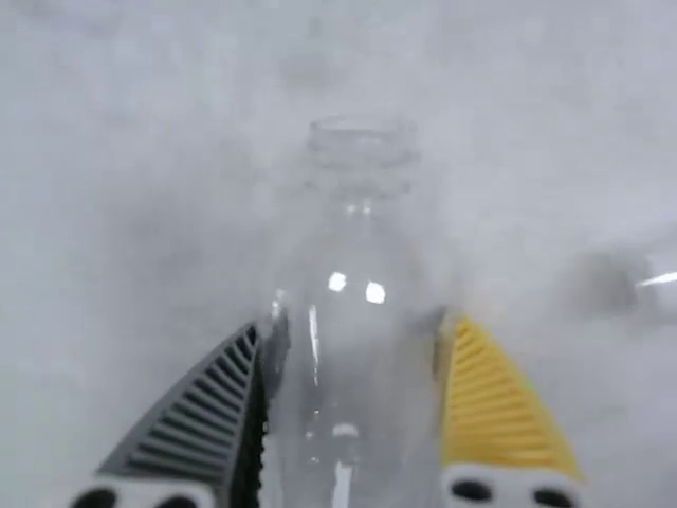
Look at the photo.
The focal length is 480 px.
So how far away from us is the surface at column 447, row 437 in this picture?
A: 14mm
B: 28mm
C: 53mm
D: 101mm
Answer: D
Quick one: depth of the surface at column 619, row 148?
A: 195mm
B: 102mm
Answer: B
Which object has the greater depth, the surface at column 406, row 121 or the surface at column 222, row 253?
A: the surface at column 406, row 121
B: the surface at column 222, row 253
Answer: B
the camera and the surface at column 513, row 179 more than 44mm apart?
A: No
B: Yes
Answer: B
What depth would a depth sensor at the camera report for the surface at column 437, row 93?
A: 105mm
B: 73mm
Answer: A
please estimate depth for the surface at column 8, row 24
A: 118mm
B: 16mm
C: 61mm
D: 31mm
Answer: A
